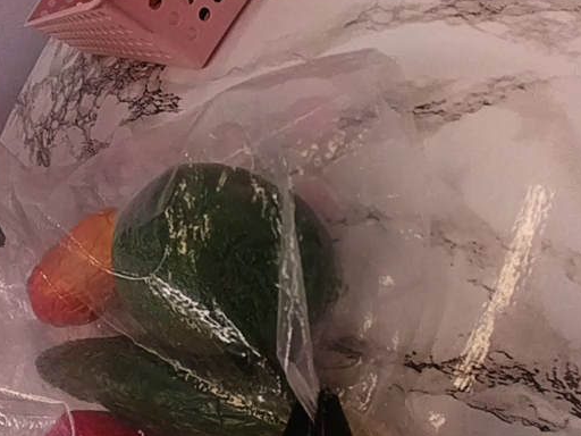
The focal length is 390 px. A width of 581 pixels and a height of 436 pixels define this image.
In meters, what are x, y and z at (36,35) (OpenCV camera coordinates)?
(-0.505, -0.357, 0.606)

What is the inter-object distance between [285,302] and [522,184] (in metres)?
0.09

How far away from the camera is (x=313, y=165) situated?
0.16 meters

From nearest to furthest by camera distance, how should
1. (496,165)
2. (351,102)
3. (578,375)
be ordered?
(578,375) → (496,165) → (351,102)

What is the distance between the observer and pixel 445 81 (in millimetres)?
141

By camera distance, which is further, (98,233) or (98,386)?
(98,233)

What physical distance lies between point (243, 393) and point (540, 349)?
91 millimetres

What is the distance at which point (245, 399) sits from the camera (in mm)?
105

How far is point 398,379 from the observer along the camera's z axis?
11.9cm

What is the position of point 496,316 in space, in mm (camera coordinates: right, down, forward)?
(64, 31, 109)

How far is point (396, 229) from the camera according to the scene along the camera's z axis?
0.14 meters

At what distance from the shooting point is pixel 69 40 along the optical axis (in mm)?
326

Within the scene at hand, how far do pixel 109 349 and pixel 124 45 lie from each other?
0.672 ft

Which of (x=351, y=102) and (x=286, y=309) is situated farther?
(x=351, y=102)

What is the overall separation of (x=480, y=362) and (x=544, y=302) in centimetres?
2.7

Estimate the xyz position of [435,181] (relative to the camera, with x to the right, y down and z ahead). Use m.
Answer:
(0.051, -0.013, 0.132)

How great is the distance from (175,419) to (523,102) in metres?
0.16

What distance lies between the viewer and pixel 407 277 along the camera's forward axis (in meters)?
0.13

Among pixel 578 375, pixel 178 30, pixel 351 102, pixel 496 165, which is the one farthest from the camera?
pixel 178 30

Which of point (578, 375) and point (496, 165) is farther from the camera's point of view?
point (496, 165)

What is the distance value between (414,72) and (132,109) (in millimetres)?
207

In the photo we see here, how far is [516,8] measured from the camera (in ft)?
0.43

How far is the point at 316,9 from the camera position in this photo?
0.633ft
